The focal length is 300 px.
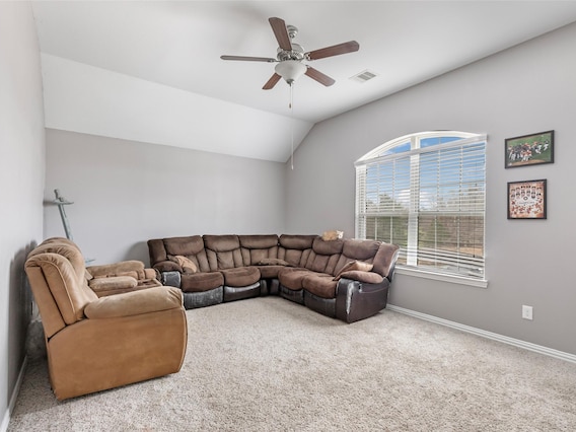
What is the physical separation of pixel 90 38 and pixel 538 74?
449cm

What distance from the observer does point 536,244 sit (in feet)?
9.80

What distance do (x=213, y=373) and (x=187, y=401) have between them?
377 mm

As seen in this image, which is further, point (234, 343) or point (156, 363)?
point (234, 343)

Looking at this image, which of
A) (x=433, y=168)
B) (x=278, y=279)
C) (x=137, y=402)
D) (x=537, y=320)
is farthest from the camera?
(x=278, y=279)

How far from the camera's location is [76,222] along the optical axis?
4.32 meters

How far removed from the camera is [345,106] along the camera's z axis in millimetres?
4913

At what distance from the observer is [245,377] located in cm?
235

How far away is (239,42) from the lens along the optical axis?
3.07 meters

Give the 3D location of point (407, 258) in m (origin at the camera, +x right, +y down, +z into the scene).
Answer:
(1.67, 0.59, 4.22)

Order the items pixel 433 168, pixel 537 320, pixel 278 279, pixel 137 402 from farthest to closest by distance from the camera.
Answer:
1. pixel 278 279
2. pixel 433 168
3. pixel 537 320
4. pixel 137 402

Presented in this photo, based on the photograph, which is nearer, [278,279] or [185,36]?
[185,36]

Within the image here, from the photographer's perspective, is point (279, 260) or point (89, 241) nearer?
point (89, 241)

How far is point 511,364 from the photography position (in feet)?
8.74

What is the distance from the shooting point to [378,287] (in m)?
3.91

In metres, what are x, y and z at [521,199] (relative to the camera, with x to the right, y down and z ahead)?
(2.38, -0.17, 3.09)

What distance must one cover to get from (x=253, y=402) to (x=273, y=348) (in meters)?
0.86

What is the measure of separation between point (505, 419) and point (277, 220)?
5.04 m

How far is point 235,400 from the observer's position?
2.06 metres

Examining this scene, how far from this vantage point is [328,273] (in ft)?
15.6

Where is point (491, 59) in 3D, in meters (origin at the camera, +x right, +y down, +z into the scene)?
(2.24, -1.72, 3.33)

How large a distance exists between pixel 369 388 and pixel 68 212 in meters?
4.46

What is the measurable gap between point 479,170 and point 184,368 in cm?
367
